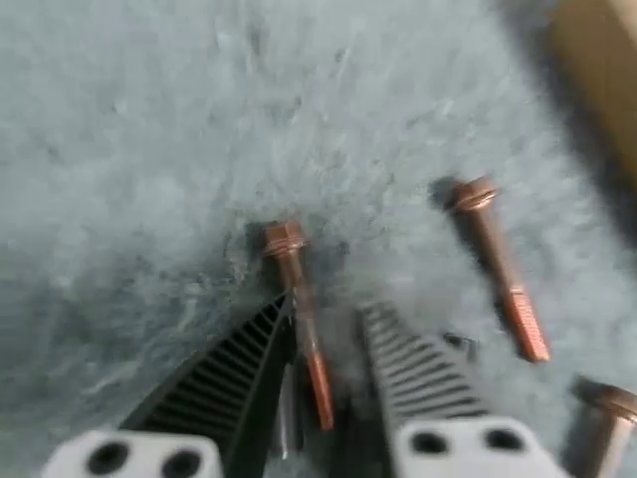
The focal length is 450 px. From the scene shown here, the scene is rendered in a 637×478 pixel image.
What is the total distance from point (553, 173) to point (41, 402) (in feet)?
0.693

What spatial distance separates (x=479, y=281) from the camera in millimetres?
175

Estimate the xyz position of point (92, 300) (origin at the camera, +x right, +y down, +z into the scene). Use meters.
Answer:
(-0.078, 0.021, 0.155)

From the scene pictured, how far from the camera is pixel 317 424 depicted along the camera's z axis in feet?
0.514

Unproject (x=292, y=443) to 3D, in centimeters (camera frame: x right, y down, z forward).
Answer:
(-0.9, 6.6, 14.5)

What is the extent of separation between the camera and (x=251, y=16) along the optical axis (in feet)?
0.625

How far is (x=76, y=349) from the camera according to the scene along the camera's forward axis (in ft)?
0.496

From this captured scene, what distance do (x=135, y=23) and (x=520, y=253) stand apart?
0.594 feet

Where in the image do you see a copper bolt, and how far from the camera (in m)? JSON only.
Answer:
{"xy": [305, 311], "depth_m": 0.160}

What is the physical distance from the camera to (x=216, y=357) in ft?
0.346

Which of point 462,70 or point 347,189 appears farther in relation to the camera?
point 462,70

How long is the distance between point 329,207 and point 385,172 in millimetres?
28

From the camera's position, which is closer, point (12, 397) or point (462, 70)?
point (12, 397)

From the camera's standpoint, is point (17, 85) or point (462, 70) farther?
point (462, 70)

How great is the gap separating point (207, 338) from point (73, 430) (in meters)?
0.050

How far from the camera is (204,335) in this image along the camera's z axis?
0.516 ft

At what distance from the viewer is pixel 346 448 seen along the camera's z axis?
0.146m

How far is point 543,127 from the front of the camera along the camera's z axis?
0.195 meters
